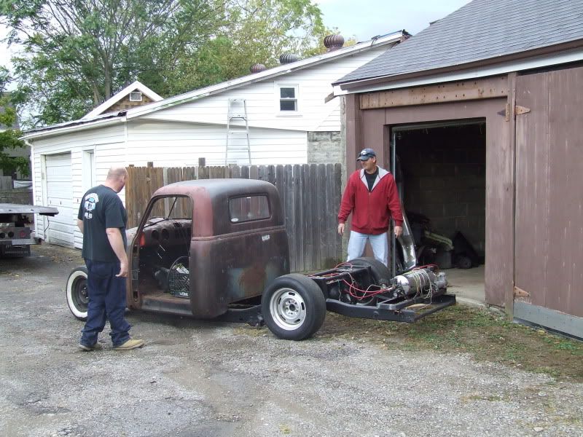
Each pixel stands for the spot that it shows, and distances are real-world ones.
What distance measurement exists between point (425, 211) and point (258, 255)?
5.17 m

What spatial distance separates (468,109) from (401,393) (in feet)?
12.9

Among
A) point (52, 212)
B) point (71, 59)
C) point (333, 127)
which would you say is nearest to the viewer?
point (52, 212)

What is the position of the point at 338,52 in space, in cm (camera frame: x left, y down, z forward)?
(-114, -402, 1612)

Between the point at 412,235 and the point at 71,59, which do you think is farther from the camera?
the point at 71,59

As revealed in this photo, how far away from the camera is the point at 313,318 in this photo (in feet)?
21.4

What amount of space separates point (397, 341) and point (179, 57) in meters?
23.7

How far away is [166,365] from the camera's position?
6.14m

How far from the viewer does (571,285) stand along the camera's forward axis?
651cm

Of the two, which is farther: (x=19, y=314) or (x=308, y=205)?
(x=308, y=205)

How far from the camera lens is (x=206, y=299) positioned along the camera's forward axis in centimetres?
686

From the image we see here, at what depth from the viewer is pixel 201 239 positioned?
689 centimetres

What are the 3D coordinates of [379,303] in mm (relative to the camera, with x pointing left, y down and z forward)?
(-850, 822, 6441)

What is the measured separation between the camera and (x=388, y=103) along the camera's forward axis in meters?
8.89

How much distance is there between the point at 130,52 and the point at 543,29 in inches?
867

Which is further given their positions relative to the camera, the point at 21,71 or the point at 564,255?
the point at 21,71

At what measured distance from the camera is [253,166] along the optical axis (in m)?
10.9

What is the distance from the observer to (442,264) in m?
11.3

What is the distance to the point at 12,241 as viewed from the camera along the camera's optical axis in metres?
12.5

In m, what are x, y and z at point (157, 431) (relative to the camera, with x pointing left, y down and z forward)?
(0.93, 1.47, 4.60)

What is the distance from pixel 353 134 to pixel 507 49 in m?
2.70

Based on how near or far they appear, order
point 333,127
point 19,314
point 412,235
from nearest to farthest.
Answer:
point 19,314 → point 412,235 → point 333,127

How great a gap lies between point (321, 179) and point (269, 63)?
28576mm
